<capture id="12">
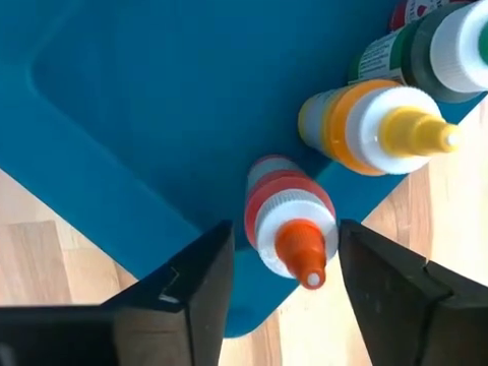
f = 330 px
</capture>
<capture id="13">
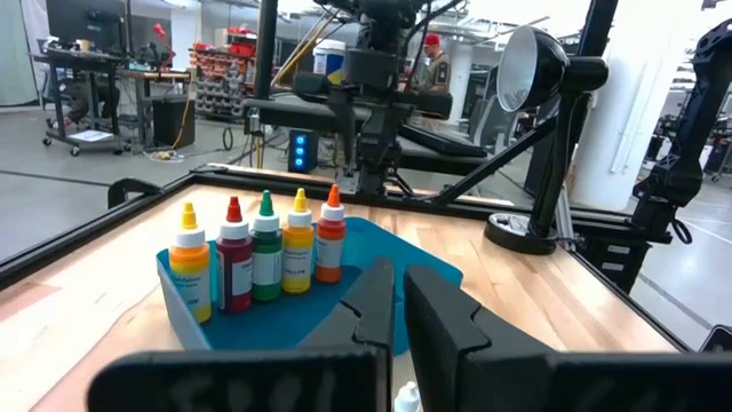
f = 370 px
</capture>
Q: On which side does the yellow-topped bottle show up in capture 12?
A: right
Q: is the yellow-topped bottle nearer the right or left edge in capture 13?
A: left
